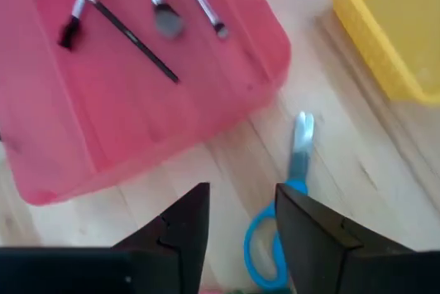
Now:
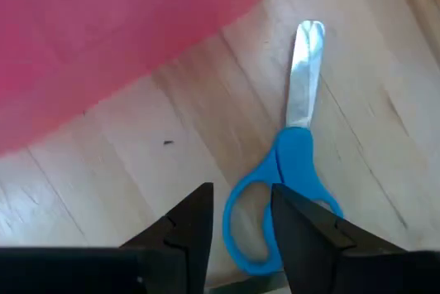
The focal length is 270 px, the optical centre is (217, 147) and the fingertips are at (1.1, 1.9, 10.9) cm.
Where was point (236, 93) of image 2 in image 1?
[258, 156]
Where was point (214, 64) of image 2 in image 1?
[244, 138]
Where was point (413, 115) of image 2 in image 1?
[379, 177]
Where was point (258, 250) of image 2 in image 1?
[271, 272]
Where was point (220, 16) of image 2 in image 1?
[249, 109]
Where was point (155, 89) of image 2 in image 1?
[205, 152]
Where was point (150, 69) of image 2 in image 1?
[203, 140]
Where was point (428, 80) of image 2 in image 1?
[387, 153]
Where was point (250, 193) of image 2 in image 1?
[265, 226]
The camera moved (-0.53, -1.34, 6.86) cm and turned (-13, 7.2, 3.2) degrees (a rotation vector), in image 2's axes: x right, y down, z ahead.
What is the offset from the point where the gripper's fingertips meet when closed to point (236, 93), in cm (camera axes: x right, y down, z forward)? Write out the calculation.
In image 1: (258, 156)
Lens distortion: small
Corrected for the turn = (258, 156) rotated by (13, -7.2, -3.2) degrees = (223, 93)
Parallax in x = 223 - 236 = -13 px
Pixels from centre = 223 - 217 = 6 px
Depth = (focal length * move right - pixels from centre * move ahead) / parallax = (270 * (-0.53) - 6 * 6.86) / (-13) = (-143.1 - 41.16) / (-13) = -184.26 / (-13) = 14.2 cm
Right of the camera = (x - centre x) * depth / focal length = (236 - 217) * 14.2 / 270 = 1.0 cm
Down from the camera = (y - centre y) * depth / focal length = (93 - 147) * 14.2 / 270 = -2.8 cm
From the fingertips = (right, down, depth) - fingertips = (1.0, -2.8, 14.2) - (1.1, 1.9, 10.9) = (-0.1, -4.7, 3.3) cm
Is that point where the fingertips would close? no
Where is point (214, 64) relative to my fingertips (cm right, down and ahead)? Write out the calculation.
In image 1: (244, 138)
Lens distortion: small, but the point shifts too little to triangulate reliably
Depth: about 13.2 cm
Right of the camera = (x - centre x) * depth / focal length = (214 - 217) * 13.2 / 270 = -0.1 cm
Down from the camera = (y - centre y) * depth / focal length = (64 - 147) * 13.2 / 270 = -4.1 cm
From the fingertips = (right, down, depth) - fingertips = (-0.1, -4.1, 13.2) - (1.1, 1.9, 10.9) = (-1.2, -6.0, 2.3) cm
Is that point where the fingertips would close? no
